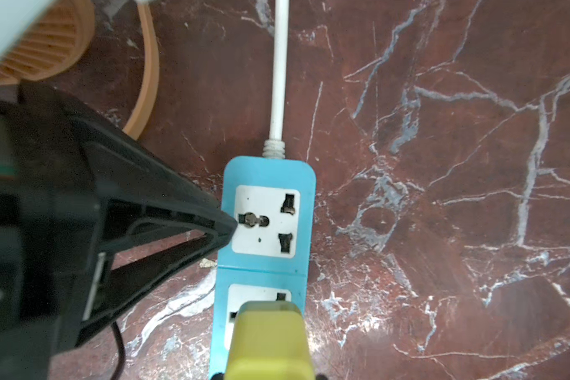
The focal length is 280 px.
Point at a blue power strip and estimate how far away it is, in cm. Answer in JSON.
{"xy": [270, 276], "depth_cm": 15.1}
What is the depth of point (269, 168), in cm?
14.9
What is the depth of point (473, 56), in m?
0.172
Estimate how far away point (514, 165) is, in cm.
17.3
